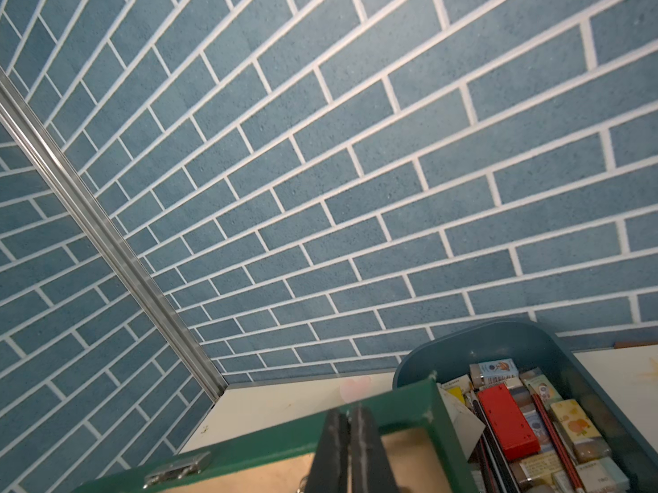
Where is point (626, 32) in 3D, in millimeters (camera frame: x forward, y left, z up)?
(222, -229, 154)

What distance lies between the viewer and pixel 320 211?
39.8 cm

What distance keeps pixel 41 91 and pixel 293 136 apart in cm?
45.2

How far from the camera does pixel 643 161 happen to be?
25.0cm

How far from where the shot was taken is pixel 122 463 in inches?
20.46

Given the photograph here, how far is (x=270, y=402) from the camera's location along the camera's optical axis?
0.519m

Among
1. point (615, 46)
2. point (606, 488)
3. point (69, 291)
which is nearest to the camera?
point (606, 488)

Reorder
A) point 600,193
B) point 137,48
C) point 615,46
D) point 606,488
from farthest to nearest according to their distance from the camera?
point 137,48 > point 600,193 > point 615,46 > point 606,488

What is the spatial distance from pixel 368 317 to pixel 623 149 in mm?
329

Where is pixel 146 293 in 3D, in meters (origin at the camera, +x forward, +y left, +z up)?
(0.608, 0.359, -0.088)

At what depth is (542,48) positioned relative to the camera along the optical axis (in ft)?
0.804

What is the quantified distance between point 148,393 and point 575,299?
0.700 metres

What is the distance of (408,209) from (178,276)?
45.5cm

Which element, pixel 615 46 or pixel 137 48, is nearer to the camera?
pixel 615 46

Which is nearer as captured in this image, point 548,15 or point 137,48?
point 548,15

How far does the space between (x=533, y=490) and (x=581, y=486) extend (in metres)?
0.034

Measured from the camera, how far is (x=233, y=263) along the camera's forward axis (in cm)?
50.6

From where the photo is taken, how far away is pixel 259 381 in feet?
2.078

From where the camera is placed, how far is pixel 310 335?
1.667ft

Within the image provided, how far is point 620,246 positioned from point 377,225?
24.5 centimetres

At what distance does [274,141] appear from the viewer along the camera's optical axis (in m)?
0.379

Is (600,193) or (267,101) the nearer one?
(600,193)

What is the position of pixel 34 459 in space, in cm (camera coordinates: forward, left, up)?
(44.4, 42.1, -28.4)
